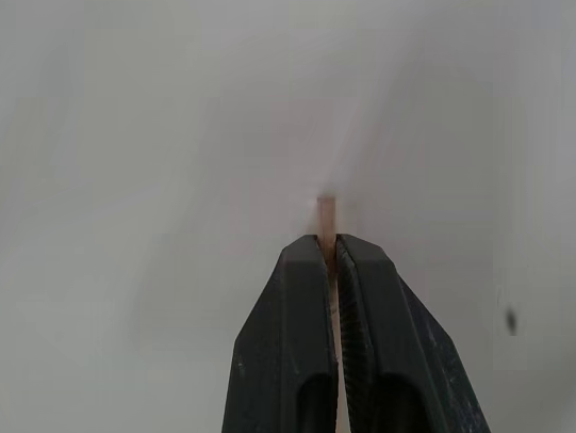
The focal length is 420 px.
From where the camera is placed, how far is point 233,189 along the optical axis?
107mm

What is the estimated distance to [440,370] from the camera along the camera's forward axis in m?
0.062

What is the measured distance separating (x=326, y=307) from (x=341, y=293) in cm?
2.2

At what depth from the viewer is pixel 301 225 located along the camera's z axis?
4.27 inches

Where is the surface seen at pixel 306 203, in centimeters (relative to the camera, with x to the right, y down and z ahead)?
(0.5, -0.3, 10.8)

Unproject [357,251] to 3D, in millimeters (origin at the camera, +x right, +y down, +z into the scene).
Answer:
(14, 7, 87)

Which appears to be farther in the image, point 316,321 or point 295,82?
point 295,82

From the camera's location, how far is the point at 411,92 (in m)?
0.113

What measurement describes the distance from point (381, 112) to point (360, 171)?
17 millimetres

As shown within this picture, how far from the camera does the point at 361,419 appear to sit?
68mm

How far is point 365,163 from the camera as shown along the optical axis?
11.0 centimetres

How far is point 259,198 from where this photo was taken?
0.107 metres

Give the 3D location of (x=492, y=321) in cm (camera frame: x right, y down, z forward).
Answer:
(5.4, 2.8, 11.1)

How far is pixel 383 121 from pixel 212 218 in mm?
51

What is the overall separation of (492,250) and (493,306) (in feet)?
0.049

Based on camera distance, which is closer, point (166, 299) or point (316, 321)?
point (316, 321)

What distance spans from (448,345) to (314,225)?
4.9cm

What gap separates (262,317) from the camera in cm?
6.9

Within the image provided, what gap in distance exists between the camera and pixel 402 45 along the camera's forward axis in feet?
0.370

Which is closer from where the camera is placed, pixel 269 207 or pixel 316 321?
pixel 316 321
